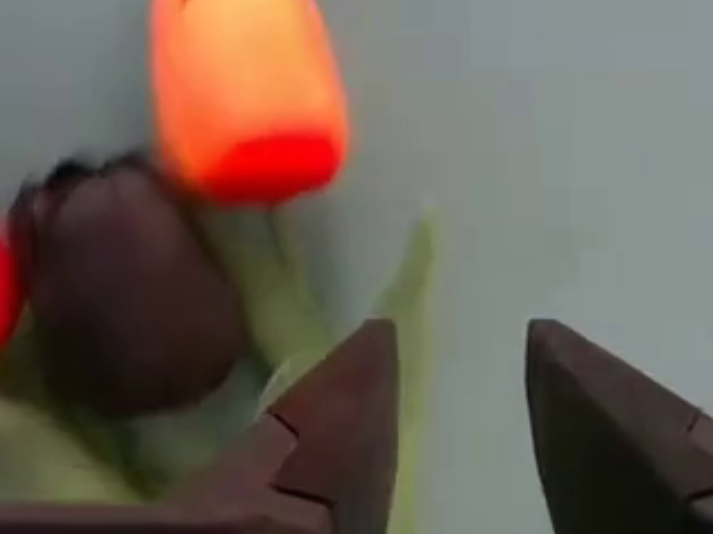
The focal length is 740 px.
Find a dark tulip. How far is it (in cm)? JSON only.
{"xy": [134, 302], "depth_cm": 11.4}
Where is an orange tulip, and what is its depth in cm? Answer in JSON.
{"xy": [250, 107], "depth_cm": 12.4}
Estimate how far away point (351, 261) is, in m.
0.165
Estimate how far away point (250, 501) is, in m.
0.058
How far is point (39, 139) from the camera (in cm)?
13.7
